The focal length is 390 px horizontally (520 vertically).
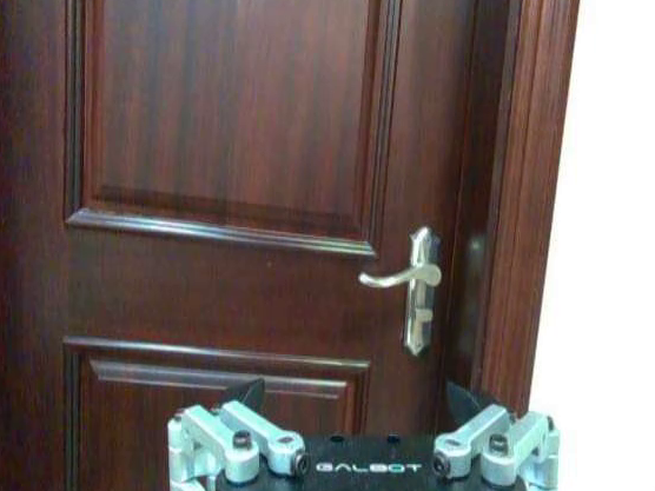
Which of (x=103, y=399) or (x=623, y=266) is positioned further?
(x=103, y=399)

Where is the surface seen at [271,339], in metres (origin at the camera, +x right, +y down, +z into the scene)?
(-0.082, 0.105, 0.566)

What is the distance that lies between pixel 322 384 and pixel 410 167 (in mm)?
276

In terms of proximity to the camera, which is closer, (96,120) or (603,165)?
(603,165)

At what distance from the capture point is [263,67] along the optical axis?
0.543 m

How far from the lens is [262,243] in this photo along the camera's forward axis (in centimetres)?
55.5

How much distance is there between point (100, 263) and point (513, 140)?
561 mm

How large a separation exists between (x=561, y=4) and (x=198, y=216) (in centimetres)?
50.0

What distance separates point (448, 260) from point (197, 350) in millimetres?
383

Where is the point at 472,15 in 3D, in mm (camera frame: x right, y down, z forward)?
(208, -245, 549)

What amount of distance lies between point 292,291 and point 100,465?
34.8 cm

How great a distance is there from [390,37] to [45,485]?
70.4 cm

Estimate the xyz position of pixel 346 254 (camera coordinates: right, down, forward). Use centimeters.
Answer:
(2.9, 1.1, 56.3)

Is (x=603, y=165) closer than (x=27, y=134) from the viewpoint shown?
Yes

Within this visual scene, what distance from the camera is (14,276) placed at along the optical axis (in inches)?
21.16

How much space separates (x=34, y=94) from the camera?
1.717 ft

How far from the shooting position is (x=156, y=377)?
0.562 m

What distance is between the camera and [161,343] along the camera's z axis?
0.558 metres

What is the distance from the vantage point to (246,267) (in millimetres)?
557

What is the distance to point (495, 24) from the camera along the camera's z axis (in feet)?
1.649

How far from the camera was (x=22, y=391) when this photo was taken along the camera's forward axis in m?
0.551
